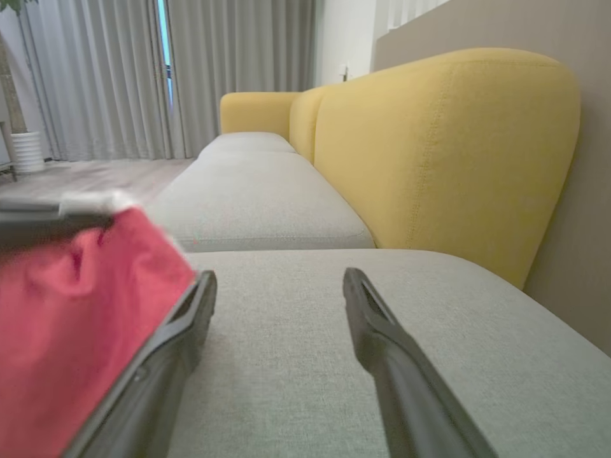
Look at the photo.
the spot at (590, 349) or the spot at (442, 177) nearer to camera
spot at (590, 349)

What depth does the camera see the spot at (339, 255) at? I need it in cm. Leave out the unit.
48.0

Estimate how far from the lens the spot at (327, 212) is. I need it in cm. Leave out the unit.
73.2

Who's closer to the camera, the spot at (539, 399) or the spot at (11, 76)?
spot at (539, 399)

Tell me the distance between the camera and the spot at (491, 423). I need it in cm. Leave out the unit.
22.1

Could you tell me how far apart the spot at (442, 177) and the spot at (327, 212) really are? I need it in cm. Leave out the unit.
24.6

How distant is the spot at (11, 76) from the spot at (339, 255)? I need it in cm. Leave out the unit.
371.3

Taking depth into account, what's the distance between the spot at (539, 399) and the spot at (590, 349)? I need it in cm. Leave out the unit.
13.1

